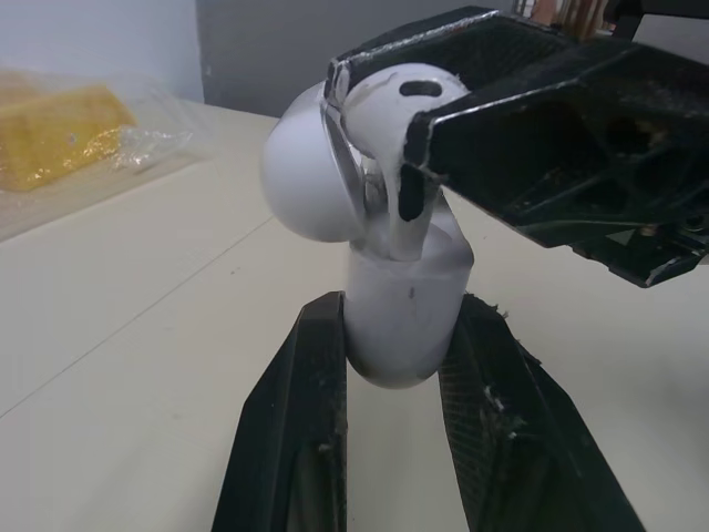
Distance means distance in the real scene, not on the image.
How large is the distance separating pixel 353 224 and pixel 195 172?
0.46 metres

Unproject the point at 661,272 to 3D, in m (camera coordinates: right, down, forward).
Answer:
(0.070, 0.001, 0.098)

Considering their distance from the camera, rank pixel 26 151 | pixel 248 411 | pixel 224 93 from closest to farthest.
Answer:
1. pixel 248 411
2. pixel 26 151
3. pixel 224 93

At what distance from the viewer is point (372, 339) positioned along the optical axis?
2.84 inches

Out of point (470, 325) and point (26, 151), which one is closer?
point (470, 325)

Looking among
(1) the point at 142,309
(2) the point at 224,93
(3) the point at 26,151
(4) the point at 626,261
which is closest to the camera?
(4) the point at 626,261

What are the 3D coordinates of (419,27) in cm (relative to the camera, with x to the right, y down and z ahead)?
(1.0, -3.6, 6.6)

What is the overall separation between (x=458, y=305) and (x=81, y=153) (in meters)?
0.47

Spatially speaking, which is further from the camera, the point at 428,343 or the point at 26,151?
the point at 26,151

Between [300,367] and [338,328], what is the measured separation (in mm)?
11

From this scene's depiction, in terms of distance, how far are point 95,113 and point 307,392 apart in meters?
0.49

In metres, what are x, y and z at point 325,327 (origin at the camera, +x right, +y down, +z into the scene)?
(-0.005, 0.010, 0.072)

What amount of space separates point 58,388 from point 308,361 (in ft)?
0.73

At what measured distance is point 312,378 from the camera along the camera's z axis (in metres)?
0.06

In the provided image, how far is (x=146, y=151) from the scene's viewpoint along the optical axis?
45.8cm

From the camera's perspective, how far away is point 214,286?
30.9 cm

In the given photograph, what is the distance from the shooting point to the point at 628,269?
0.331 feet

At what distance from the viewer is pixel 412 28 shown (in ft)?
0.22

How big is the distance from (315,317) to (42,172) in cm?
44.1

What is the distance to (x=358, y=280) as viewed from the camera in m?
0.07

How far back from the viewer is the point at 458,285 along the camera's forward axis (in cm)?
6.8

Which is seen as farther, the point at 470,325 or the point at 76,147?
the point at 76,147

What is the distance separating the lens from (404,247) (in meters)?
0.06
